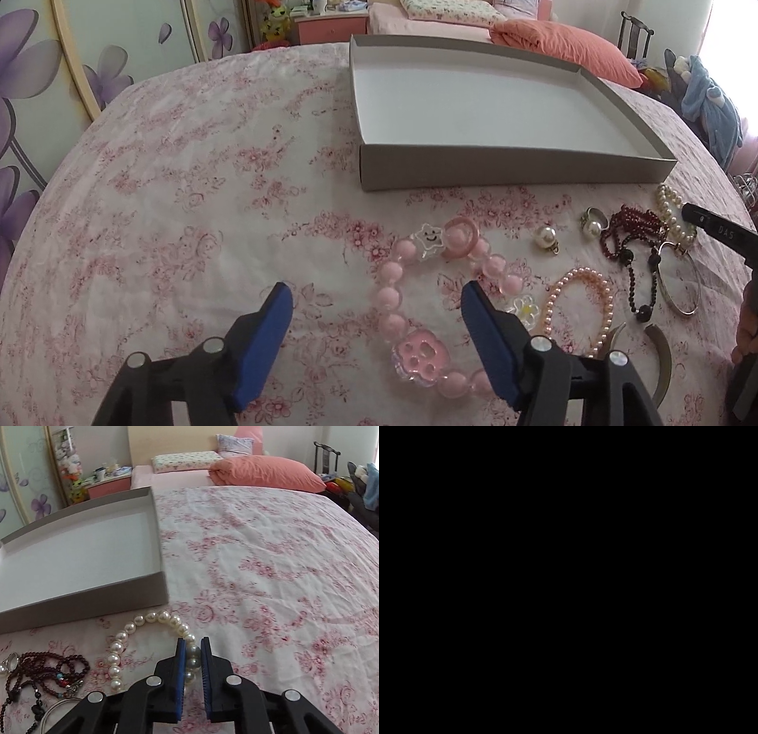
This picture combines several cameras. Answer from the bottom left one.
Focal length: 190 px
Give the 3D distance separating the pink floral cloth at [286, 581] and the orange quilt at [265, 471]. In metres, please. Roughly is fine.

1.04 metres.

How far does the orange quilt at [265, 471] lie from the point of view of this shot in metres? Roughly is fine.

0.91 metres.

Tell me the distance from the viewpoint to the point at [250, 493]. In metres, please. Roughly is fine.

0.33 metres.

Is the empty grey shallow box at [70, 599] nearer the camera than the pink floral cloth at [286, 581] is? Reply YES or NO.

YES.

